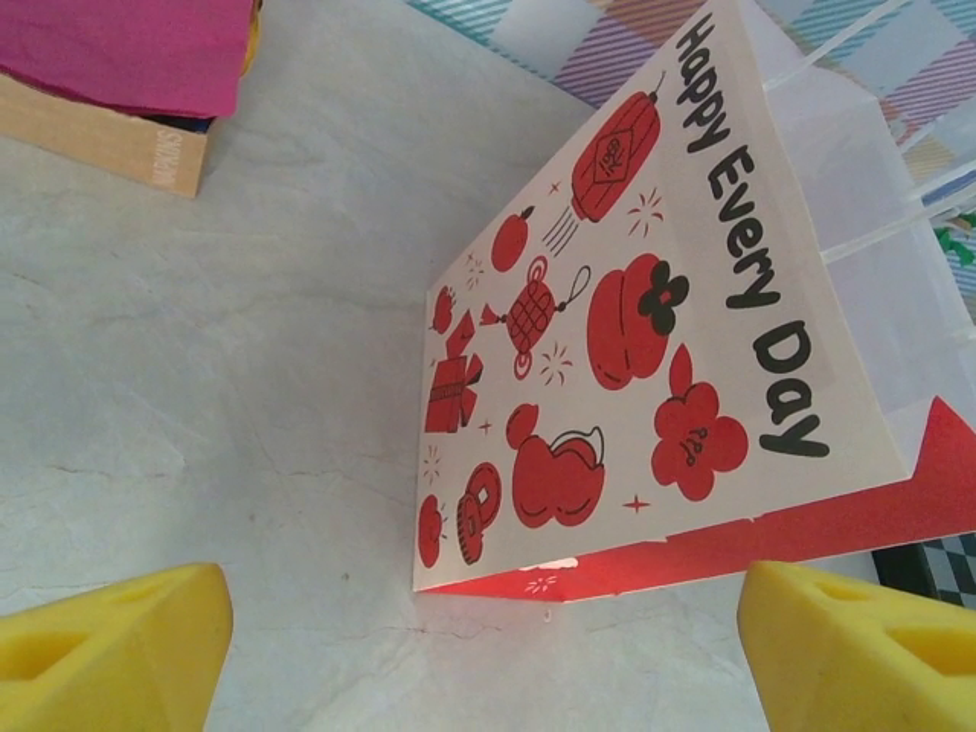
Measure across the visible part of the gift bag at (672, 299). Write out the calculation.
Physical size ≈ 29.3 cm
Opposite edges: (429, 299), (959, 299)
Size in pixels = 959 − 429 = 530 px
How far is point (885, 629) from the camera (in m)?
0.07
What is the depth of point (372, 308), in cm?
41.0
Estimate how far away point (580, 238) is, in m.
0.28
